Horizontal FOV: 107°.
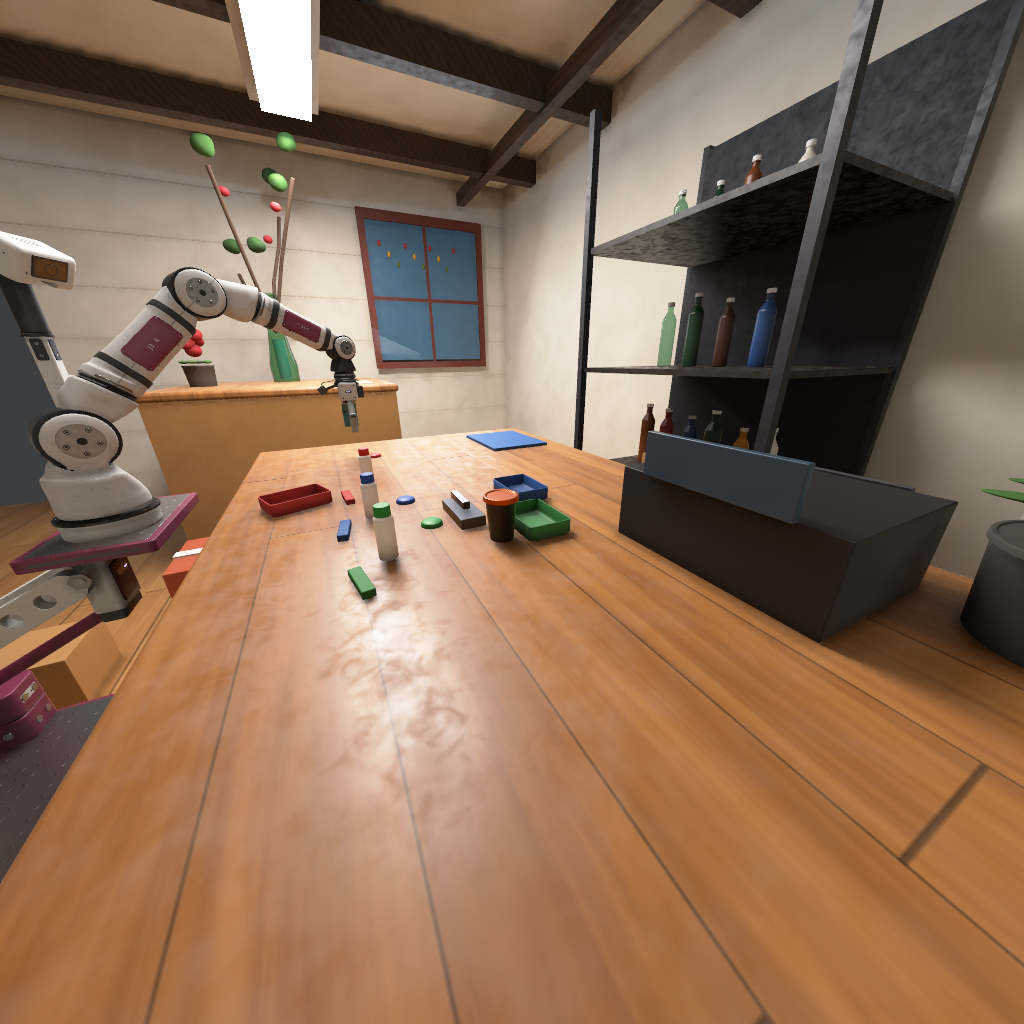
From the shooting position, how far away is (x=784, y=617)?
1.497 feet

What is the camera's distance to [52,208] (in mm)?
2625

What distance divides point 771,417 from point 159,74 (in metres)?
3.834

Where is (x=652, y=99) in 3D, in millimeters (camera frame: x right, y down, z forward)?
(816, -2396, 2171)

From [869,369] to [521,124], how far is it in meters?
2.696

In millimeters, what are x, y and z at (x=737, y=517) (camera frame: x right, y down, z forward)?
(294, 7, 488)

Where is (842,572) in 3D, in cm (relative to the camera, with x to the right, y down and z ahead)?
(34.8, 6.4, 39.4)

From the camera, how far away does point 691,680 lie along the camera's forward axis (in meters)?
0.382

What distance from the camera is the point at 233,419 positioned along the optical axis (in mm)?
2158

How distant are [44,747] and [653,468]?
168.7cm

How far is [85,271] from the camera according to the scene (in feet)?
9.142

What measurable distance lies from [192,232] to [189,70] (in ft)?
3.444

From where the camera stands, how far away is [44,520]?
3114 millimetres

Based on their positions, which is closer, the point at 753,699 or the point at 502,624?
the point at 753,699

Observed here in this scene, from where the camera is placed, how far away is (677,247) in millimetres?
1670

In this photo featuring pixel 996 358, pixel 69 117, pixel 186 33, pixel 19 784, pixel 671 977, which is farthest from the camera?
pixel 69 117

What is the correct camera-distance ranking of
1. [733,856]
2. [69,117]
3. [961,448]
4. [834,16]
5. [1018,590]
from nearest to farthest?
[733,856], [1018,590], [961,448], [834,16], [69,117]

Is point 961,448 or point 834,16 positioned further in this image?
point 834,16

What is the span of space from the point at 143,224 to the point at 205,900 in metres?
4.408

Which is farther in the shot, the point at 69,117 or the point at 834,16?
the point at 69,117

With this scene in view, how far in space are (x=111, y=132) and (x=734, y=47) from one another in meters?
3.989

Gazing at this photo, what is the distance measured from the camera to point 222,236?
3042 mm

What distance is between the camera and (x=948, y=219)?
1.218m
